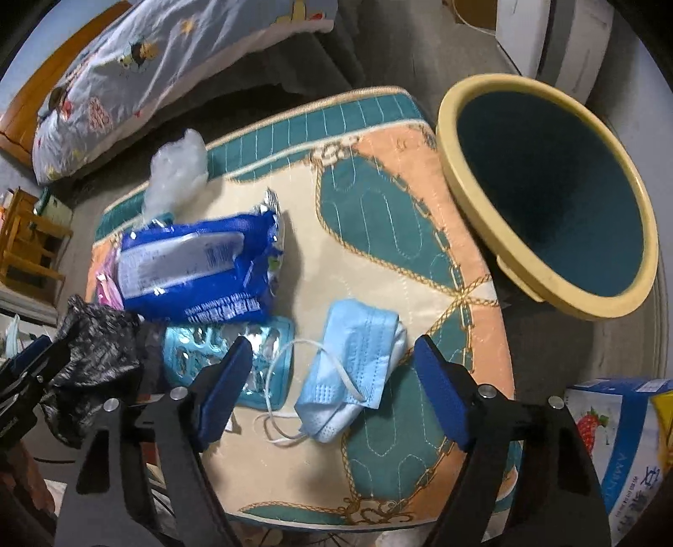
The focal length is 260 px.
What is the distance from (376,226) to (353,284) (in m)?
0.046

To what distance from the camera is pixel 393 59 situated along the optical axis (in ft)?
1.923

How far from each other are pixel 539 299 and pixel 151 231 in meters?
0.271

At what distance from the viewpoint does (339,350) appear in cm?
13.7

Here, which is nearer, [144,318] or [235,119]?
[144,318]

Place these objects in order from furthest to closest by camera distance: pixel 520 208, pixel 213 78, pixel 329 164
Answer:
pixel 213 78 > pixel 520 208 > pixel 329 164

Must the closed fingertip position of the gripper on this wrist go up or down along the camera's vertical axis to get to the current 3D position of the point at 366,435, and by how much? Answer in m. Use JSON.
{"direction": "down", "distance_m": 0.069}

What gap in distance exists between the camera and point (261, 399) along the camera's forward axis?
0.532ft

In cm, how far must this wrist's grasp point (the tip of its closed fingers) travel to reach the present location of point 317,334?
4.7

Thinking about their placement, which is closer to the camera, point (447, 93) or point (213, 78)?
point (447, 93)

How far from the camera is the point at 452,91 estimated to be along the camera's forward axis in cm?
17.1

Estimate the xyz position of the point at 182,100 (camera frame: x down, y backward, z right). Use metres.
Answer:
(-0.438, -0.453, -0.377)

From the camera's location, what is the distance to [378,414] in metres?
0.149

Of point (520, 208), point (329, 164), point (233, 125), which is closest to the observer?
point (329, 164)

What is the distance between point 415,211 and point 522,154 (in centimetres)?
22.5

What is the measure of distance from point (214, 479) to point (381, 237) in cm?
25.0

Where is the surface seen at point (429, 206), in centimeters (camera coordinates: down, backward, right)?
(-5.1, -17.7, 7.1)

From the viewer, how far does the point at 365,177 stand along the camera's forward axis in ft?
0.650

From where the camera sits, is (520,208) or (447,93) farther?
(520,208)

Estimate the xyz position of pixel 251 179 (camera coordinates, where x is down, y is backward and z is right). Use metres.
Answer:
(-0.094, -0.231, -0.079)

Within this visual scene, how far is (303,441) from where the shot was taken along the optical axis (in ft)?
0.507

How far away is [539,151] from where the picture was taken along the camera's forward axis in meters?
0.224

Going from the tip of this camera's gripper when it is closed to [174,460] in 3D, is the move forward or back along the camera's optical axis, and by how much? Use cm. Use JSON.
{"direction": "back", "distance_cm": 8.7}

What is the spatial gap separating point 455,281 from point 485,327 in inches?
1.45

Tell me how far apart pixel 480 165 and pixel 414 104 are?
5.18 inches

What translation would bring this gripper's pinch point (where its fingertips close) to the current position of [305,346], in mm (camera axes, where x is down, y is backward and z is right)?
(13, -45, -21)

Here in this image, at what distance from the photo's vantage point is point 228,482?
15.3 cm
